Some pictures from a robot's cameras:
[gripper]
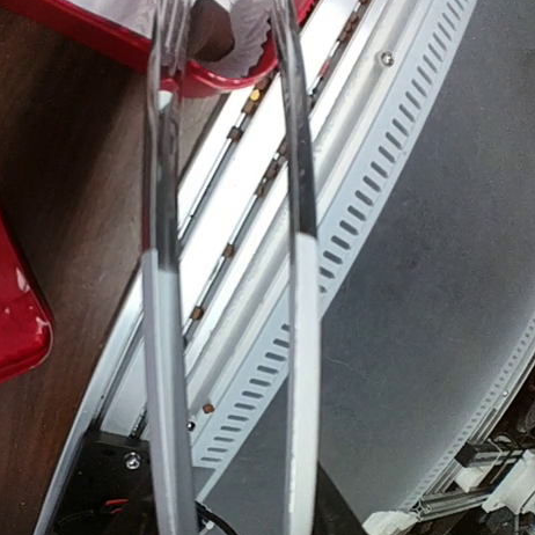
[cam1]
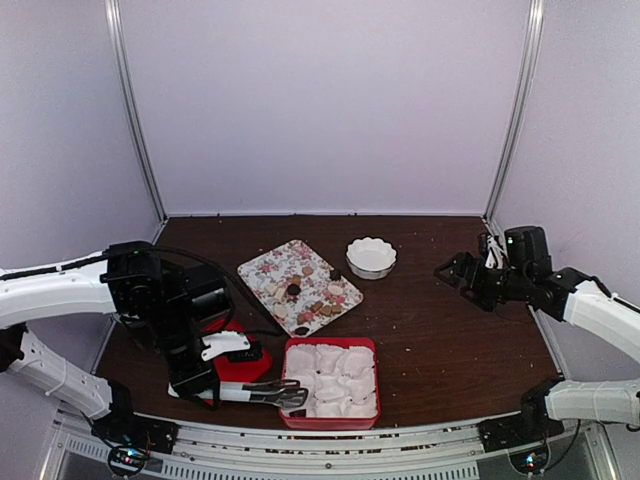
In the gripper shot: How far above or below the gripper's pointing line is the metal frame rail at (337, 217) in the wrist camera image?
22 millimeters up relative to the gripper axis.
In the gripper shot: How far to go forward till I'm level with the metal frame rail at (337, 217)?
I'd say 168 millimeters.
